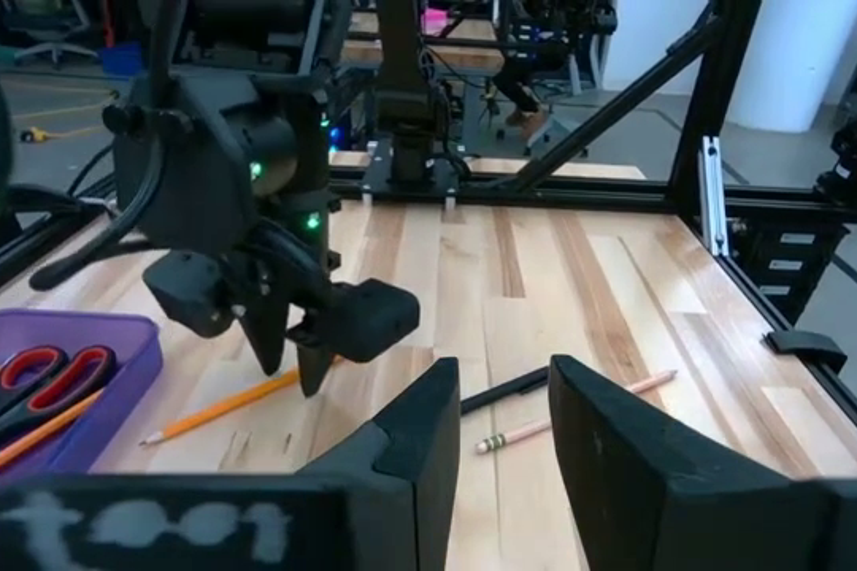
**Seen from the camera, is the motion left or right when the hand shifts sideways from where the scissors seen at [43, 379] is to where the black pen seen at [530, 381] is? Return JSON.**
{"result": "right"}

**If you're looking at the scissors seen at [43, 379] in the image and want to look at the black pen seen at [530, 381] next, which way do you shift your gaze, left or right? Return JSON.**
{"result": "right"}

